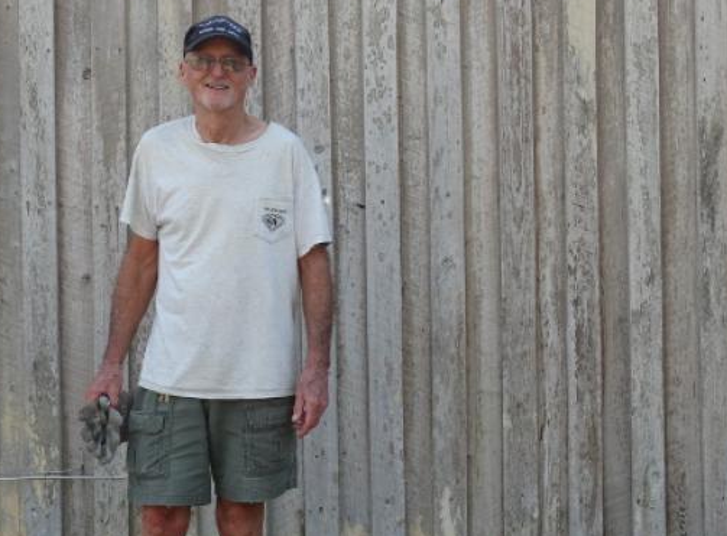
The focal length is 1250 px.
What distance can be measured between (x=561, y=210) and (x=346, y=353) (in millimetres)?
979

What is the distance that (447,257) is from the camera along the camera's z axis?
472cm

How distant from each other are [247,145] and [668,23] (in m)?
1.91

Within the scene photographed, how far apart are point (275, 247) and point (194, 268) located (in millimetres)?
242

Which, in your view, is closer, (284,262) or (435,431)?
(284,262)

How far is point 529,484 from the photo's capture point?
15.6 feet

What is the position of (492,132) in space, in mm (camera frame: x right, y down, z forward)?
(488, -515, 4725)

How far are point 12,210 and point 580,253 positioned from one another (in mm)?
2127

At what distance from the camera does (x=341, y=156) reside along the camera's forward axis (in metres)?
4.69

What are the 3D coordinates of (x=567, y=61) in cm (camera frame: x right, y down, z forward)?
(77, -78, 471)

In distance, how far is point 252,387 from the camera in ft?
12.1

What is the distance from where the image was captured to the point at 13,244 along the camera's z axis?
185 inches

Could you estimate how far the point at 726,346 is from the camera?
4.75 m

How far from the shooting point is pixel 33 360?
4.69 meters

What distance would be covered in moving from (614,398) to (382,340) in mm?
920

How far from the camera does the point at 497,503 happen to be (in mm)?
4761

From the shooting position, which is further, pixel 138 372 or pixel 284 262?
pixel 138 372

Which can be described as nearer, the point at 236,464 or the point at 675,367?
the point at 236,464

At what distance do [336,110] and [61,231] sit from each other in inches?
43.8

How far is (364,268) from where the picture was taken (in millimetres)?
4705

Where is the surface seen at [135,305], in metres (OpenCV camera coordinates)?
(-0.70, 0.11, 3.90)
